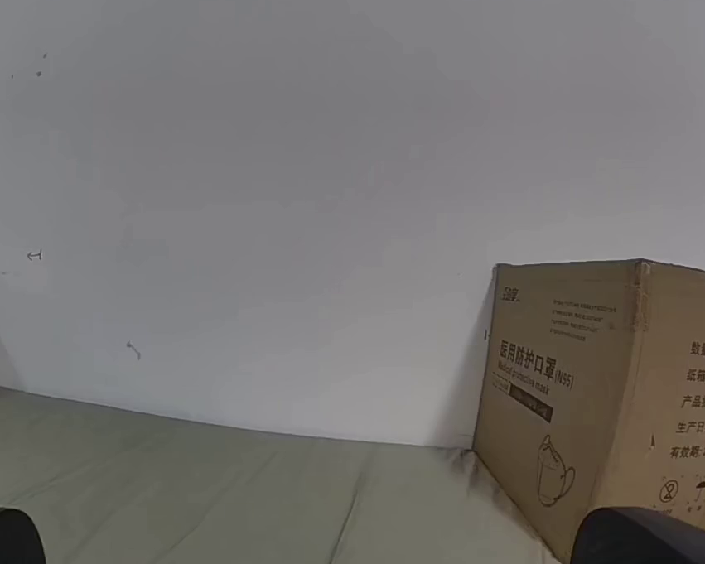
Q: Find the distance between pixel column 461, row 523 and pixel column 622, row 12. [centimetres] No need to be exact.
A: 155
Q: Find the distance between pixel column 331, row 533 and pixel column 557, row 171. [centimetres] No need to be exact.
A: 107
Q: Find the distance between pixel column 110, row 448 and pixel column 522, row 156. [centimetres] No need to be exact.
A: 125
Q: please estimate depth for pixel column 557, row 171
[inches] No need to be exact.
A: 48
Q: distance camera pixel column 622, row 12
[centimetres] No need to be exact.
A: 122
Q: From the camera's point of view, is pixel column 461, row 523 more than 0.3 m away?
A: yes
